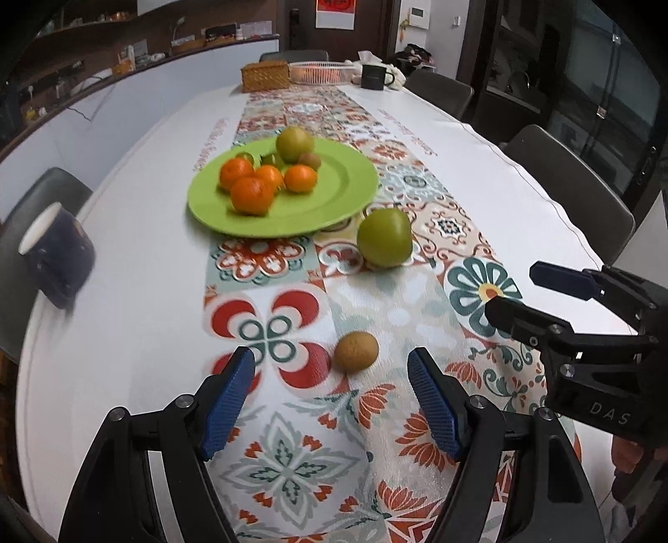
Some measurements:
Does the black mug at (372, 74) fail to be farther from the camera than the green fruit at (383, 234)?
No
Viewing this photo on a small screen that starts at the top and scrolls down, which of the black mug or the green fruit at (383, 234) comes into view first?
The black mug
